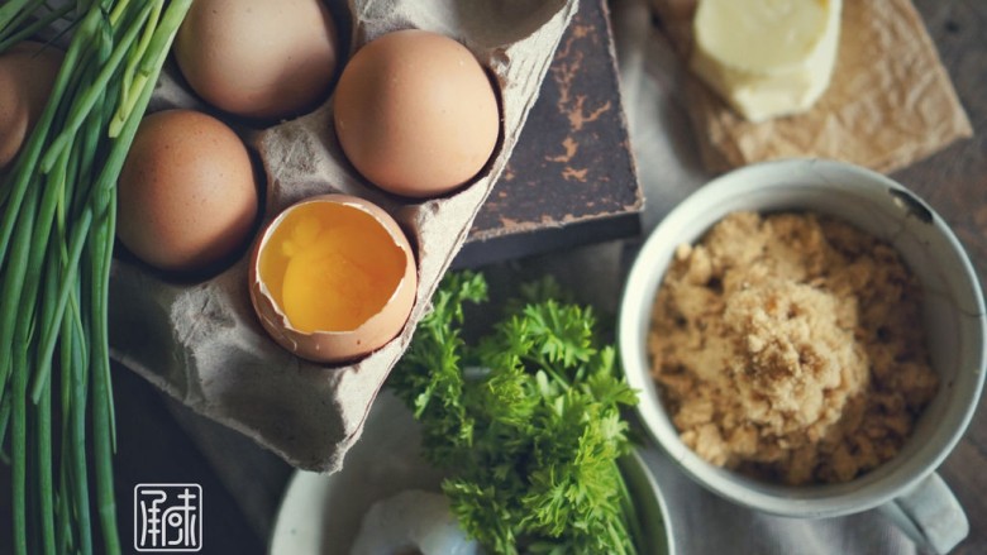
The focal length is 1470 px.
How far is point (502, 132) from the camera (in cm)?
40.2
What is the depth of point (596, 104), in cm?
47.3
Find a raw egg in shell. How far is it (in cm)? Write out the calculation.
Location: (416, 113)
Opposite edges: (361, 48), (471, 178)
Apparent size = √((471 - 361)² + (178 - 48)²) = 170 px
Real size ≈ 4.5 cm
Depth = focal length × real size / apparent size = 1470 × 4.5 / 170 = 38.9 cm
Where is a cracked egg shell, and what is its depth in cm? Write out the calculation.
Location: (333, 278)
Opposite edges: (279, 343), (387, 214)
Apparent size = √((387 - 279)² + (343 - 214)²) = 168 px
Real size ≈ 4.4 cm
Depth = focal length × real size / apparent size = 1470 × 4.4 / 168 = 38.5 cm
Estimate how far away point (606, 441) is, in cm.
42.8
